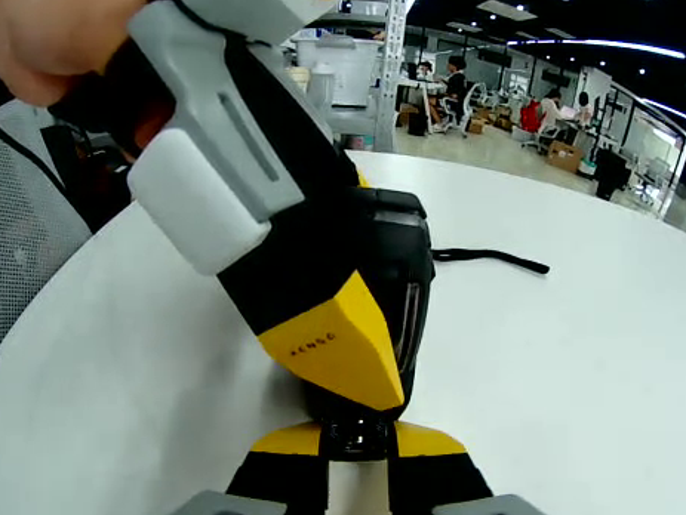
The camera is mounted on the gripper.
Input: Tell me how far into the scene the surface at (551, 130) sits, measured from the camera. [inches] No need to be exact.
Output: about 146in
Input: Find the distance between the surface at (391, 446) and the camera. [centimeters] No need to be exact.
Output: about 8cm
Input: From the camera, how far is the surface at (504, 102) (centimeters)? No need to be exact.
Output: about 471cm
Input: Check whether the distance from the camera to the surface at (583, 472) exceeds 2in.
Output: yes
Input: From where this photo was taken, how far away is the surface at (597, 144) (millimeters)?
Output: about 3193mm
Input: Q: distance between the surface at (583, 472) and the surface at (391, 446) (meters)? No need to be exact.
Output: about 0.11m
